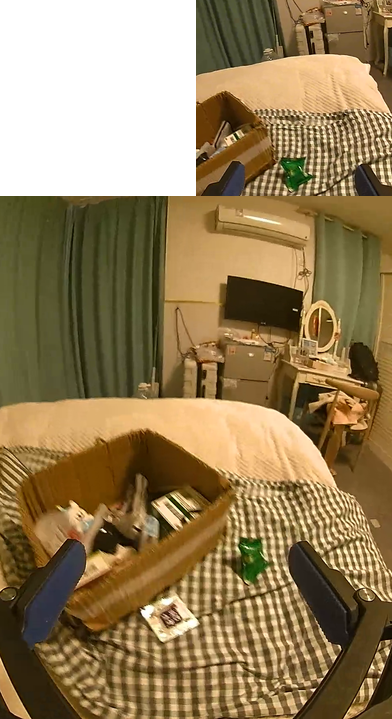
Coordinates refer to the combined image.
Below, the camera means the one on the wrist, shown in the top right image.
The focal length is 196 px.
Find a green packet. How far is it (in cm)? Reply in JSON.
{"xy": [295, 172], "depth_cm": 44.9}
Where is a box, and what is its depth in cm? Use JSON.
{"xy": [205, 174], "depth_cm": 34.7}
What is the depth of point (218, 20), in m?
2.250
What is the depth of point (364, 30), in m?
1.948
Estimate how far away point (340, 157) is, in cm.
47.5
